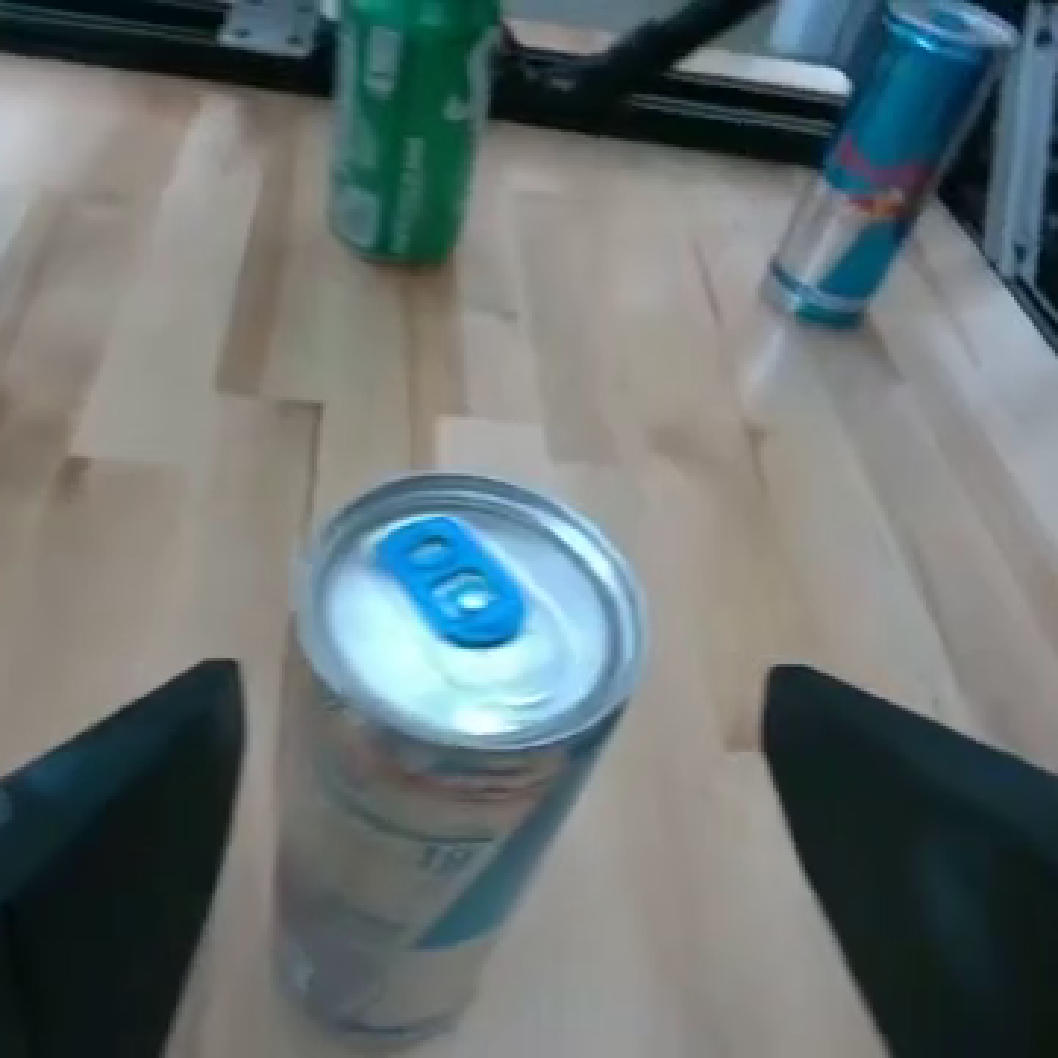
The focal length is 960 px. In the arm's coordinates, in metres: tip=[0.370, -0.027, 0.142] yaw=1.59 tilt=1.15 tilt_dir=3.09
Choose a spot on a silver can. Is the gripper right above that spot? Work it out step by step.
Silver can: pixel (465, 592)
Where the gripper would land: (473, 803)
Error right in the picture ≈ -0.001 m
Error up in the picture ≈ 0.029 m
Picture right, in the arm's axes = (cos(yaw), sin(yaw)) = (cos(1.59), sin(1.59)) = (-0.019, 1.000)
Picture up, in the arm's axes = (-sin(yaw), cos(yaw)) = (-1.000, -0.019)
Move = error right · picture right + error up · picture up = -0.001 · (-0.019, 1.000) + 0.029 · (-1.000, -0.019) = (-0.029, -0.002) m
Target = tip + move = (0.370, -0.027) + (-0.029, -0.002) = (0.341, -0.029) m
Distance to move = √((-0.029)² + (-0.002)²) = 0.029 m
Lined up (within 0.02 m)? 0.029 ≥ 0.02, so no
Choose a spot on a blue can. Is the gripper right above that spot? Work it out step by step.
Blue can: pixel (944, 42)
Where the gripper would land: (473, 803)
Error right in the picture ≈ 0.200 m
Error up in the picture ≈ 0.338 m
Picture right, in the arm's axes = (cos(yaw), sin(yaw)) = (cos(1.59), sin(1.59)) = (-0.019, 1.000)
Picture up, in the arm's axes = (-sin(yaw), cos(yaw)) = (-1.000, -0.019)
Move = error right · picture right + error up · picture up = 0.200 · (-0.019, 1.000) + 0.338 · (-1.000, -0.019) = (-0.342, 0.194) m
Target = tip + move = (0.370, -0.027) + (-0.342, 0.194) = (0.028, 0.167) m
Distance to move = √((-0.342)² + 0.194²) = 0.393 m
Lined up (within 0.02 m)? 0.393 ≥ 0.02, so no
